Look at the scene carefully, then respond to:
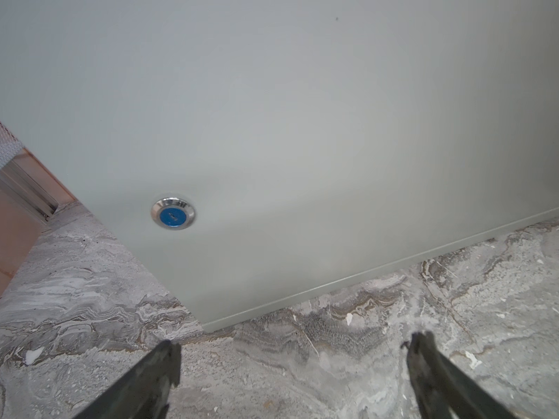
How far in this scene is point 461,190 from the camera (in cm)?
21.5

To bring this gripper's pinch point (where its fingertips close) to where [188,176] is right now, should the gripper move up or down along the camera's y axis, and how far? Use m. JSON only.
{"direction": "up", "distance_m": 0.072}

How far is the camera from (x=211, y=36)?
0.106m

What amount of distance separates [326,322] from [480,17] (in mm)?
262

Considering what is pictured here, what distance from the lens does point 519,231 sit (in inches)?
11.54

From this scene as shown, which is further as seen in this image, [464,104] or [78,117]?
[464,104]

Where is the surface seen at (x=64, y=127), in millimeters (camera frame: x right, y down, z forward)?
(-100, -36, 116)

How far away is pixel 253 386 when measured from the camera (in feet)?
0.769

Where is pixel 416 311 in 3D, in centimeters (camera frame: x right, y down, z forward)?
(15.3, 10.6, 25.1)

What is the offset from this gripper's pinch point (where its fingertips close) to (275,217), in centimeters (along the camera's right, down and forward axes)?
(-0.7, -4.7, 9.2)

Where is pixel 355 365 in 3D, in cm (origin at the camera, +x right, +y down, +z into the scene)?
(7.7, 14.7, 22.9)

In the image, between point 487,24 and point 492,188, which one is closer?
point 487,24

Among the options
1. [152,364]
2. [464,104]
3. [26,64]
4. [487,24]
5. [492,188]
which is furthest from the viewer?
[492,188]

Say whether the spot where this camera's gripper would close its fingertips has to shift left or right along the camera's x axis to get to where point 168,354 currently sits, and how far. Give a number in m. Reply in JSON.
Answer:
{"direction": "left", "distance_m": 0.044}

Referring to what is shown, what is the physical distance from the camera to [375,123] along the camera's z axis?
0.151m

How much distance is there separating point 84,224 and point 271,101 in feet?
1.614

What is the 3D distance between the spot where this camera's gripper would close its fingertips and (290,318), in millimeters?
192

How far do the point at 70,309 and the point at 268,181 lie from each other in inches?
14.17

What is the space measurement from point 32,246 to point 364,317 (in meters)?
0.567

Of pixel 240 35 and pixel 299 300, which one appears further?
pixel 299 300

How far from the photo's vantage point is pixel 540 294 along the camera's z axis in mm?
241

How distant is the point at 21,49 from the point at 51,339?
0.356 meters

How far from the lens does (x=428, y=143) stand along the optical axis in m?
0.171

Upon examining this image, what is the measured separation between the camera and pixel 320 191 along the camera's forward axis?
7.02 inches

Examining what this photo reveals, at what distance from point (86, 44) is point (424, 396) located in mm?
180

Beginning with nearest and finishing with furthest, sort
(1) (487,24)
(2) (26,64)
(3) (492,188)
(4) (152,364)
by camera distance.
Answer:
(4) (152,364) → (2) (26,64) → (1) (487,24) → (3) (492,188)

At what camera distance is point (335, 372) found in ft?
0.749
